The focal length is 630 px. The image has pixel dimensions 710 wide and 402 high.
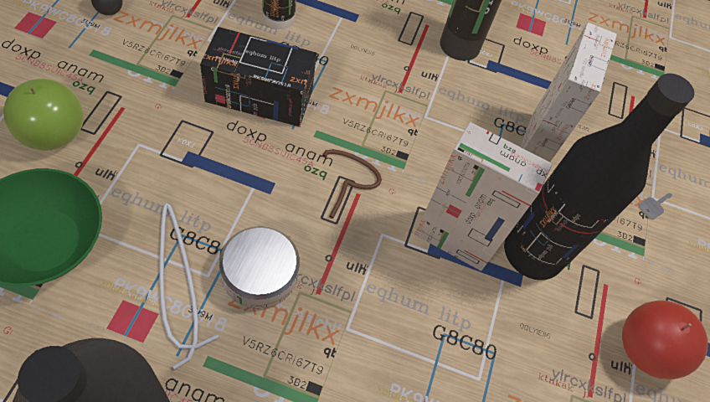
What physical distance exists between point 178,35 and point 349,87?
242 mm

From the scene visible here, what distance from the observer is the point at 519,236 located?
0.708m

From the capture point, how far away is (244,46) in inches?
30.03

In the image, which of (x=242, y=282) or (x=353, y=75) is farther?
(x=353, y=75)

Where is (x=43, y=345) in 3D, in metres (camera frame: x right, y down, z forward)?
(-0.311, 0.144, 0.631)

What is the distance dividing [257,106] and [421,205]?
0.238 m

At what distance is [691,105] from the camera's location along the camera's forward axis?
91.0 cm

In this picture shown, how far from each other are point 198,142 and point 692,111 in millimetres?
690

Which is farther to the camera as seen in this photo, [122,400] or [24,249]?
[24,249]

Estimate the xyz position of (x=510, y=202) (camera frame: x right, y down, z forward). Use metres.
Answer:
(0.150, 0.001, 0.611)

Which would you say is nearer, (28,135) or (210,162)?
(28,135)

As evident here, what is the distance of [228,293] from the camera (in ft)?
2.202

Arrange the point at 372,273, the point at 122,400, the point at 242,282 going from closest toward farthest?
the point at 122,400 → the point at 242,282 → the point at 372,273

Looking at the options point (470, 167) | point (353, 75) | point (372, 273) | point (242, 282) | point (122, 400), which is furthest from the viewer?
point (353, 75)

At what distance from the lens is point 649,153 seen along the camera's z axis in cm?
55.5

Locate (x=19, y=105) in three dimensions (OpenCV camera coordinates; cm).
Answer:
(-36.3, -10.4, 68.3)

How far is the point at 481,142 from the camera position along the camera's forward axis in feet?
1.967

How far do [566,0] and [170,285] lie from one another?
736 millimetres

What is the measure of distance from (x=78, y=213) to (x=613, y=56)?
76.7 centimetres

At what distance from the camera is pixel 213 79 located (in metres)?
0.762

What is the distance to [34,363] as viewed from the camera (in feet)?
1.069

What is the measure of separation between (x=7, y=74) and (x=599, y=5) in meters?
0.856

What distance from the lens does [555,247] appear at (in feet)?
2.191
